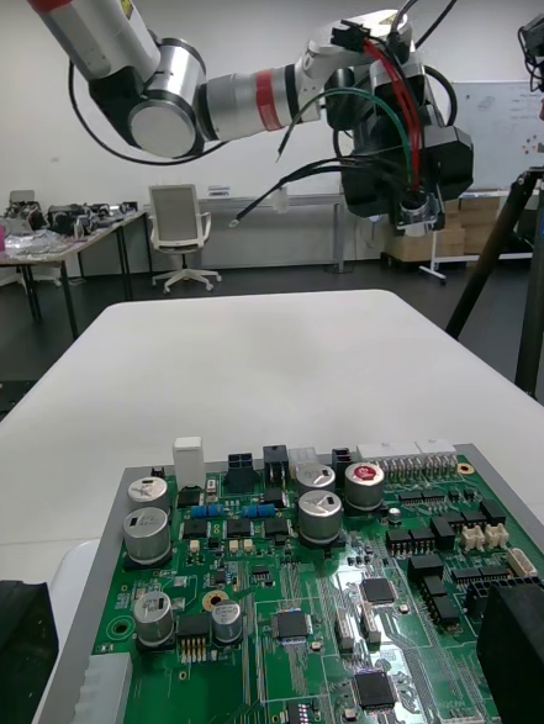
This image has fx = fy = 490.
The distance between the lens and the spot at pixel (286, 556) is 194 mm.
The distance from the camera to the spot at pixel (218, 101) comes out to 539 mm.
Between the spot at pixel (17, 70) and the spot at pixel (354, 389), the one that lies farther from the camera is the spot at pixel (17, 70).
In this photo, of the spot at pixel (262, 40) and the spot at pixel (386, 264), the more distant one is the spot at pixel (386, 264).
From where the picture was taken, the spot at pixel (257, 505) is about 225 mm away.
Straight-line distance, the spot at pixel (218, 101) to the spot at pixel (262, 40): 5011 mm.
